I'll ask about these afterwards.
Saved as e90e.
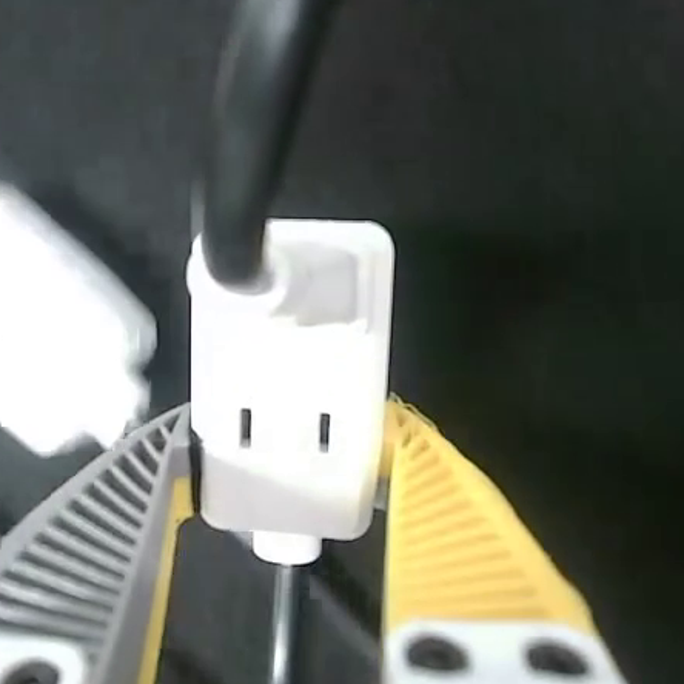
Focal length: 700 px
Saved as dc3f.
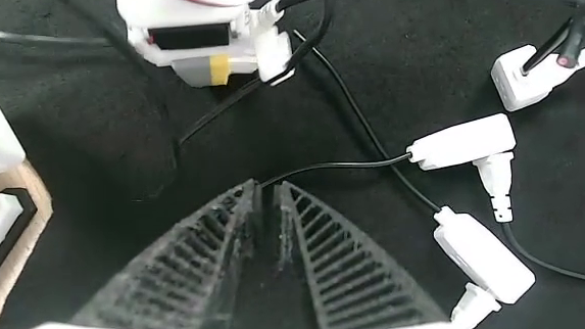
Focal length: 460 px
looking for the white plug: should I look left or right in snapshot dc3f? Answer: right
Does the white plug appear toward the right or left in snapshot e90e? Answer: left
